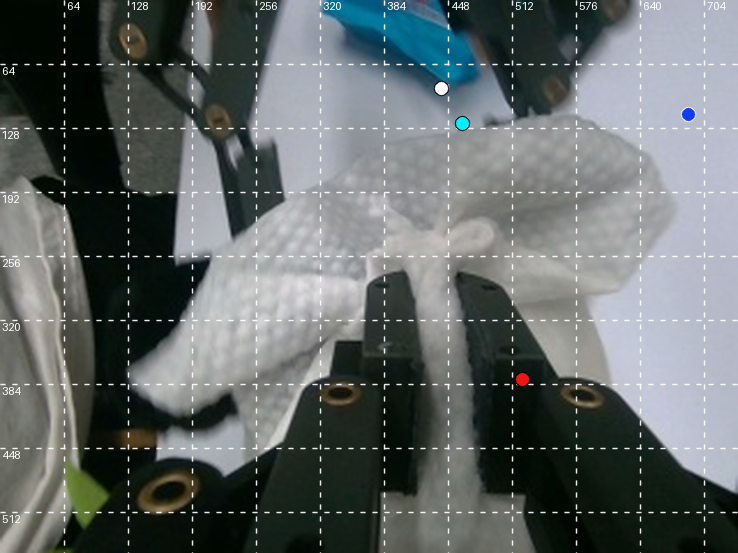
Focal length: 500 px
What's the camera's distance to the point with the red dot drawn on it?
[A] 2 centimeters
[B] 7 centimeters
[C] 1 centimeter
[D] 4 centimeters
[B] 7 centimeters

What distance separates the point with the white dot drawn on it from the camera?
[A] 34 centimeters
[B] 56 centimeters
[A] 34 centimeters

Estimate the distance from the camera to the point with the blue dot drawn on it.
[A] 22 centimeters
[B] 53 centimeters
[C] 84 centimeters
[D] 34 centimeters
[D] 34 centimeters

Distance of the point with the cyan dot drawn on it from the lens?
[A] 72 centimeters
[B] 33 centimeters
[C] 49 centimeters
[B] 33 centimeters

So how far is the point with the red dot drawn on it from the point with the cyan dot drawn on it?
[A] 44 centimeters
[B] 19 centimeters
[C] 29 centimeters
[C] 29 centimeters

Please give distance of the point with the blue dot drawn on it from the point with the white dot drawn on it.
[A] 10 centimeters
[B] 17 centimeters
[B] 17 centimeters

